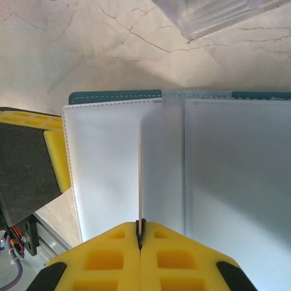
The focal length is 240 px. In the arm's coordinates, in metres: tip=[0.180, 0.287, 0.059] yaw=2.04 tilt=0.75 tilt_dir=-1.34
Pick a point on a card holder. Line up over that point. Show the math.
Card holder: pixel (248, 194)
Going straight down, the gripper lands at: (195, 195)
Gap right in the image ≈ 0.025 m
Gap up in the image ≈ 0.009 m
Image right, in the arm's axes = (cos(yaw), sin(yaw)) = (cos(2.04), sin(2.04)) = (-0.452, 0.892)
Image up, in the arm's axes = (-sin(yaw), cos(yaw)) = (-0.892, -0.452)
Move = gap right × image right + gap up × image up = 0.025 × (-0.452, 0.892) + 0.009 × (-0.892, -0.452) = (-0.019, 0.018) m
Target = tip + move = (0.180, 0.287) + (-0.019, 0.018) = (0.161, 0.305) m
Distance to move = √((-0.019)² + 0.018²) = 0.026 m
Lined up already (within 0.02 m)? 0.026 ≥ 0.02, so no
